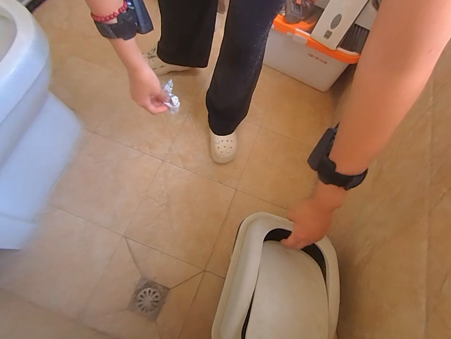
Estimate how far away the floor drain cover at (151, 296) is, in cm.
73.2
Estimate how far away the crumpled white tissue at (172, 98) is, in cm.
51.9
